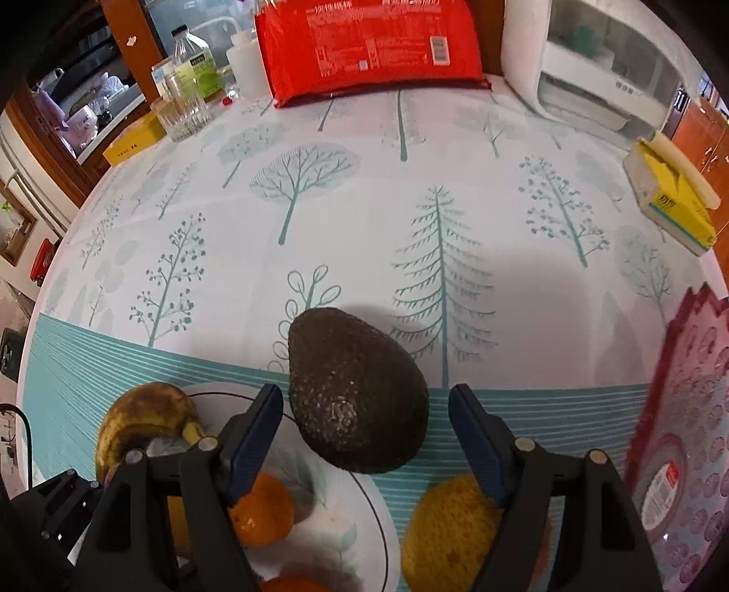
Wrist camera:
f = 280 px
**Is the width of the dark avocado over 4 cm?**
Yes.

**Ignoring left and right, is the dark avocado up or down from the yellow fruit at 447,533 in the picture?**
up

